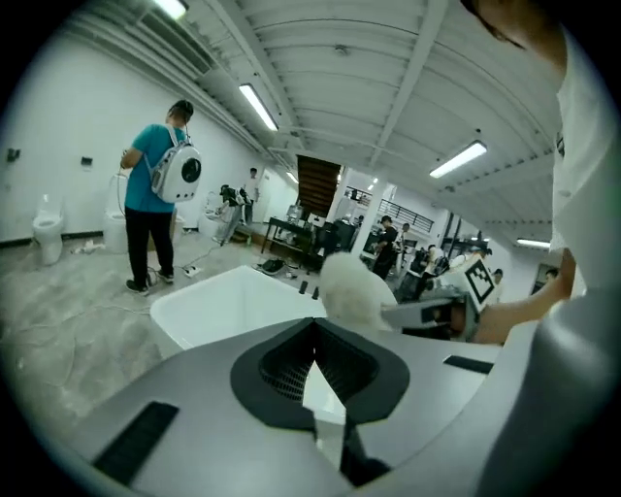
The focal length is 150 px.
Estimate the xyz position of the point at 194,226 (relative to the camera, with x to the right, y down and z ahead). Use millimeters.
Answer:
(-2570, -480, 2705)

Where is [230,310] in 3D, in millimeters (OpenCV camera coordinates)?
(-534, 407, 853)

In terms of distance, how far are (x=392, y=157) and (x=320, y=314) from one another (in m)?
3.165

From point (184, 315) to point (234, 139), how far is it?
372.8cm

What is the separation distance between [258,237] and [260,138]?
98.86 inches

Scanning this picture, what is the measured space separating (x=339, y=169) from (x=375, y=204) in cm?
149.3

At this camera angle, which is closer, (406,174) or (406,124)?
(406,124)

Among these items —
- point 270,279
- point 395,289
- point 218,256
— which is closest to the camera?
point 270,279

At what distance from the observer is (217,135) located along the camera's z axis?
88.09 inches

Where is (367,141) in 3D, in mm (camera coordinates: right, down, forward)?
(1037, -2005, 2283)

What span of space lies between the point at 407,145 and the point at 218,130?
3.561 m

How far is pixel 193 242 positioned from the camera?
91.89 inches

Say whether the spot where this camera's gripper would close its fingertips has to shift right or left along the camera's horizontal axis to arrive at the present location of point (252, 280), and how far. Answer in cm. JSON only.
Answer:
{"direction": "left", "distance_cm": 42.8}

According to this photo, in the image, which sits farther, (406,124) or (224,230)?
(224,230)

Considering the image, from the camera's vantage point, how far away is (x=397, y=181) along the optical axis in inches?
114.98

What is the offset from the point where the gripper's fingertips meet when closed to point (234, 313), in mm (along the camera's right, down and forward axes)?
(-537, 390, 780)

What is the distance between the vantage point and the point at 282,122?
2.296m

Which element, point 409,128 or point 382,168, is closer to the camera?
point 409,128

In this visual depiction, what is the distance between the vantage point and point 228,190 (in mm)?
2586

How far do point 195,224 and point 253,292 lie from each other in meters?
2.888

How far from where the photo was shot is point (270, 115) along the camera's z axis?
1835 millimetres

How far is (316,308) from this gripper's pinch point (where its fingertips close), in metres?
0.911

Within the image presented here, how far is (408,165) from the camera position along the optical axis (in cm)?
245.9

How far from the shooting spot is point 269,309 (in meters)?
0.958

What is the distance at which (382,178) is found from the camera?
295.8cm

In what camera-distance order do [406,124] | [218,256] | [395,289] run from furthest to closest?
[395,289] > [218,256] > [406,124]

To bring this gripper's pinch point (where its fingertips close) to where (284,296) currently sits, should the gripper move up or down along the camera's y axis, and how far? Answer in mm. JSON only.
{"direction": "down", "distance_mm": 277}
